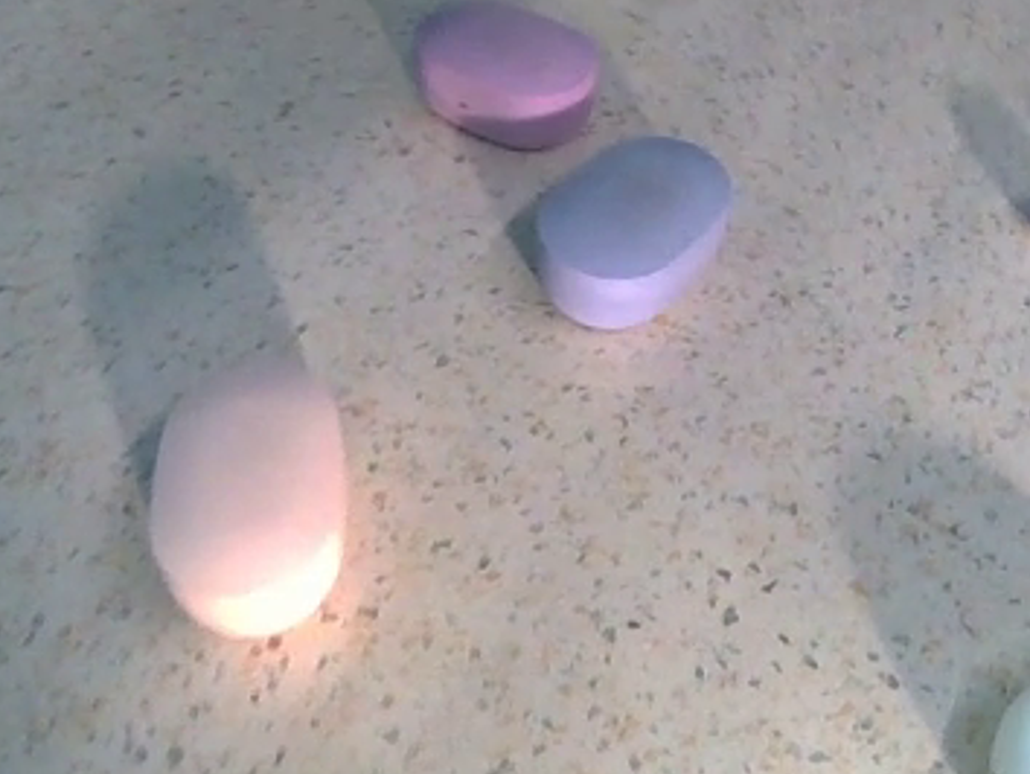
Width of the lilac case near (629,228) please. Round it.
4 centimetres
Looking at this picture, how long is the lilac case near (629,228)? Round it.
6 centimetres
